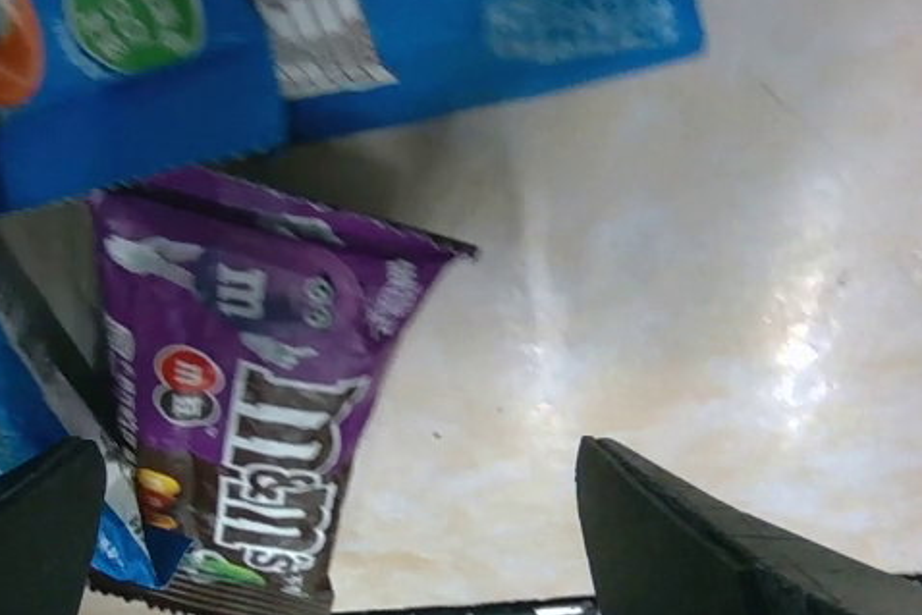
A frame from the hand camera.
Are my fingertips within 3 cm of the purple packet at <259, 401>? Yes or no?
yes
